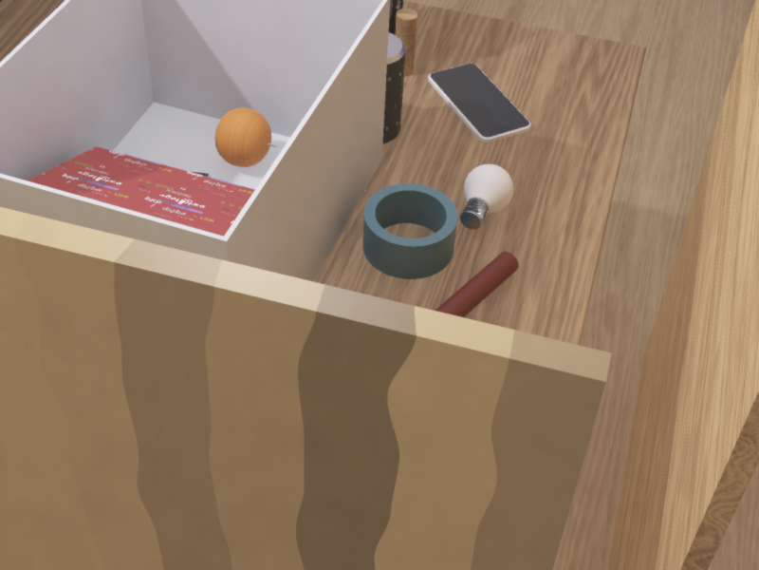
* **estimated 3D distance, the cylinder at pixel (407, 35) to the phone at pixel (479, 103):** 0.4 ft
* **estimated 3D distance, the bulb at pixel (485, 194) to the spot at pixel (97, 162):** 1.4 ft
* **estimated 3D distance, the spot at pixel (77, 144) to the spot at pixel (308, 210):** 1.0 ft
